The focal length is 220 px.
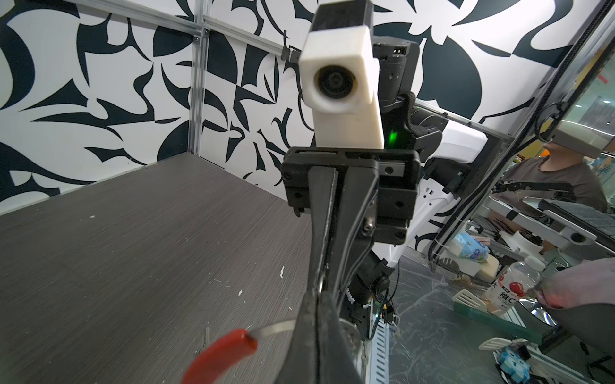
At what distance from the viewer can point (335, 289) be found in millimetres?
106

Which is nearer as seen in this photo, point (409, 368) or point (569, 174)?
point (409, 368)

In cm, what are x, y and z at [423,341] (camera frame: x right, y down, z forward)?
(27.8, 33.2, 51.5)

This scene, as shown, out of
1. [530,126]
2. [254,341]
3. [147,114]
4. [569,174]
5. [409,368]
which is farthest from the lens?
[569,174]

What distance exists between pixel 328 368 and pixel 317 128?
0.451 feet

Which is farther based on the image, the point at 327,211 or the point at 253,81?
the point at 253,81

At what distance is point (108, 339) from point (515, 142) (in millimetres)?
959

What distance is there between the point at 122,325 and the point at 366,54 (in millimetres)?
516

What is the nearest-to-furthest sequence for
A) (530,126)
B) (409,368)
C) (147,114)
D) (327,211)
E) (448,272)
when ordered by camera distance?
(327,211)
(409,368)
(530,126)
(147,114)
(448,272)

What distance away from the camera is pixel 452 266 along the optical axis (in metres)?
0.753

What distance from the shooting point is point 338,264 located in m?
0.112

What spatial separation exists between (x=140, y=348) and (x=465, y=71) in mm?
906

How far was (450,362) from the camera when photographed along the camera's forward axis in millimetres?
491

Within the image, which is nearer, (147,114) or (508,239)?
(147,114)

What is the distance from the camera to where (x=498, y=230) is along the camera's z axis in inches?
43.04

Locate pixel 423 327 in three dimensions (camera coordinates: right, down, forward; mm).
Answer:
(296, 320, 545)

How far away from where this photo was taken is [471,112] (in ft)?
1.932

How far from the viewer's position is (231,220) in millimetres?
652

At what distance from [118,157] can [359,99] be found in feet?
2.689

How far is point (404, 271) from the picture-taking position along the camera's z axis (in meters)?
0.689

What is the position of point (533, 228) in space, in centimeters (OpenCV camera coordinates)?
(63.8, 9.7, 58.4)

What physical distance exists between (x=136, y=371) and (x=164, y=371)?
0.122ft

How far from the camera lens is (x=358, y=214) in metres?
0.126
